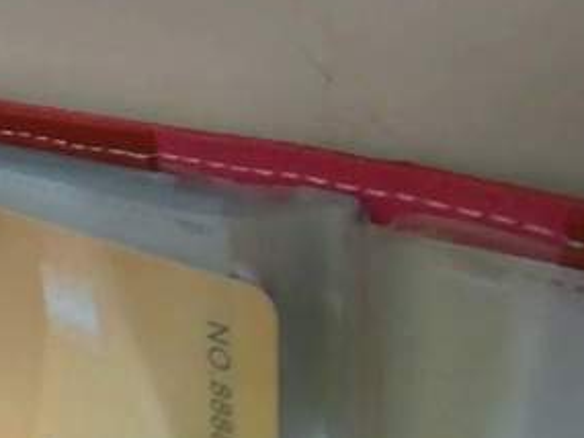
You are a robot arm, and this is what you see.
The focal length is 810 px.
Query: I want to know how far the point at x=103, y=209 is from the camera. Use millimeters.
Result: About 85 mm
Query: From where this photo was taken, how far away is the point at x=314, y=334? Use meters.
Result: About 0.081 m
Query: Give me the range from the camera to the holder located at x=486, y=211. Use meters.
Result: About 0.073 m
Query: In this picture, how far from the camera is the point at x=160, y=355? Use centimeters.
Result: About 9.0 cm
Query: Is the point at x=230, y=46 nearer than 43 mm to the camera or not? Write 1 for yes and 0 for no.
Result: 0
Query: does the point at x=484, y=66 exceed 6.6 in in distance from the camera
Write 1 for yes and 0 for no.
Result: 0
